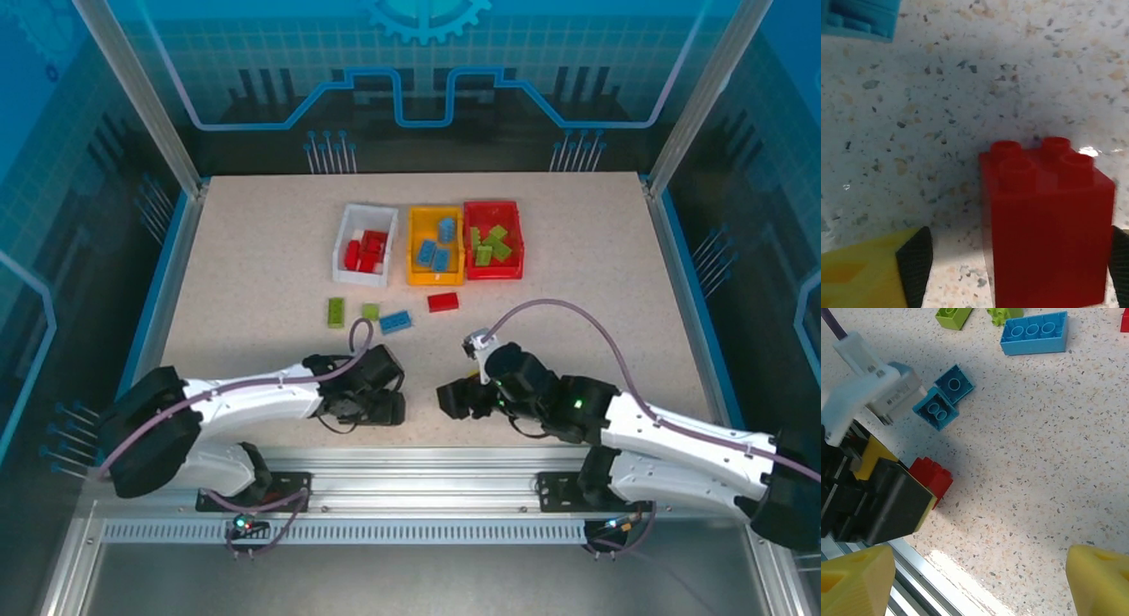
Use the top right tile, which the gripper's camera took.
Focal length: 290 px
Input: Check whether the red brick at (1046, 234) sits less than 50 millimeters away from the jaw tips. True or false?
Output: true
